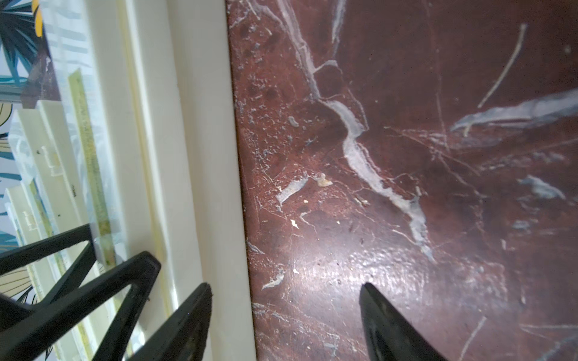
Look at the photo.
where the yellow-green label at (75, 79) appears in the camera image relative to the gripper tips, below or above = Above
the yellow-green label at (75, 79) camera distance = 12 centimeters
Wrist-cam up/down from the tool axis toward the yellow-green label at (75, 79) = Up
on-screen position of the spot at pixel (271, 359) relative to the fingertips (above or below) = Below
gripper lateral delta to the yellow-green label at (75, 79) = Left 12 centimeters
